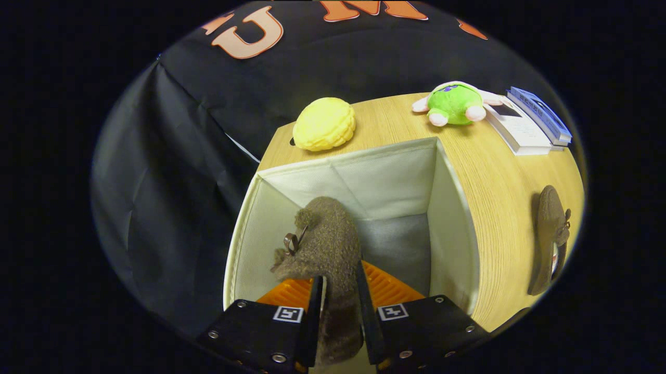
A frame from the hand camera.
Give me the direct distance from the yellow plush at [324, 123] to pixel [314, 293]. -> 35.1 cm
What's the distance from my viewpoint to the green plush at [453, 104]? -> 22.9 cm
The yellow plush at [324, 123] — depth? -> 33.9 cm
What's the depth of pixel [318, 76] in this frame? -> 46.7 cm
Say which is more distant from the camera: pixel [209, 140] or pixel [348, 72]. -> pixel [209, 140]
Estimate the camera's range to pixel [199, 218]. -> 55.3 cm
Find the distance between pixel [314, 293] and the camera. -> 8.3 cm
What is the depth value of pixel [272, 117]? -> 65.7 cm
